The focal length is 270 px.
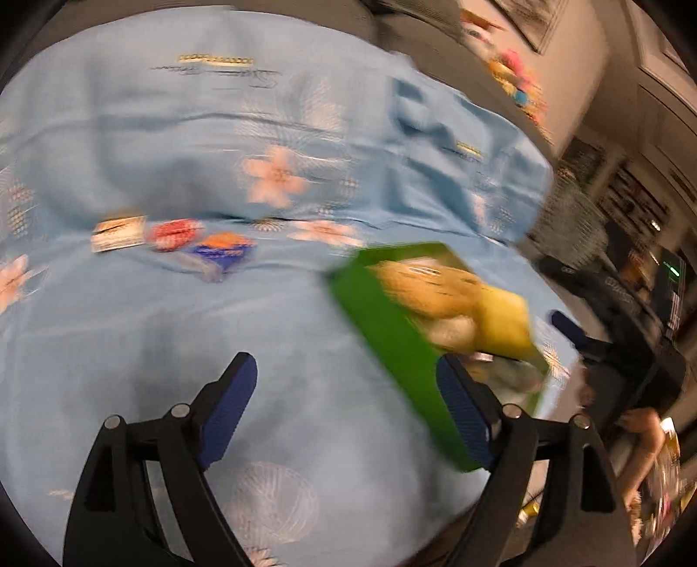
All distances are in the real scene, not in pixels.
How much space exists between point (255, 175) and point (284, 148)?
5.6 centimetres

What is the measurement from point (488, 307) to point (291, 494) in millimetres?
265

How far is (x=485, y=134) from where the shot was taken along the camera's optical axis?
1.809ft

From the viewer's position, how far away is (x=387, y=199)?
527 millimetres

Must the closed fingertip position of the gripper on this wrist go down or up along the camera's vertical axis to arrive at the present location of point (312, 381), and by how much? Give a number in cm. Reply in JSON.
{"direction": "down", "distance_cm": 5.6}

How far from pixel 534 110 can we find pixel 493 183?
2.850 ft

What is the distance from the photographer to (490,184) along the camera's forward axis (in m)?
0.601

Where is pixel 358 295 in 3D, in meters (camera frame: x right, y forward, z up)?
(0.010, 0.288, -0.011)

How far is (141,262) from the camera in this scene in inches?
10.44

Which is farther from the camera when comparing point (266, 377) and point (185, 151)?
point (185, 151)

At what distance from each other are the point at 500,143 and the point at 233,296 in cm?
69.1

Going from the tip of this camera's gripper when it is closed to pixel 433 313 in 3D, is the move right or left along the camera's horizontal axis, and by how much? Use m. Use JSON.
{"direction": "right", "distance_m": 0.076}

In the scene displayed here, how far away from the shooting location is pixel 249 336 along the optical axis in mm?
253

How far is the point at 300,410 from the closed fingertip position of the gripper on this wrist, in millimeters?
123

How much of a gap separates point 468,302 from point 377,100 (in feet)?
1.088

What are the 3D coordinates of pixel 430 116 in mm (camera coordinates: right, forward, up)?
(160, 434, 333)

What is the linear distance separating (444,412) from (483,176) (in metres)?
0.573

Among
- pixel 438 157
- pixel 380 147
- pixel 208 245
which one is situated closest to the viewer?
pixel 208 245

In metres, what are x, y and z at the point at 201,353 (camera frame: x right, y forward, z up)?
(-0.141, 0.222, -0.064)

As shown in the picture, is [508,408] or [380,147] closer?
[508,408]

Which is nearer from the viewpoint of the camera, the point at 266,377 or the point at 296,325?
the point at 266,377

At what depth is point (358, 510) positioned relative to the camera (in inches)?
6.44

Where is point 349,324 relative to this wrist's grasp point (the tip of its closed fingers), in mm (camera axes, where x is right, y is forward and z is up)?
(0, 173, -10)

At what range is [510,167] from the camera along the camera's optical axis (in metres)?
0.560

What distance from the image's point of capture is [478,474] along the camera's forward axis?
0.210 meters

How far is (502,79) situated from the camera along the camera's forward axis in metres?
0.698

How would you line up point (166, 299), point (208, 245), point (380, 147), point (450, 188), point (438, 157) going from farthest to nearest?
point (450, 188) > point (438, 157) > point (380, 147) > point (208, 245) > point (166, 299)
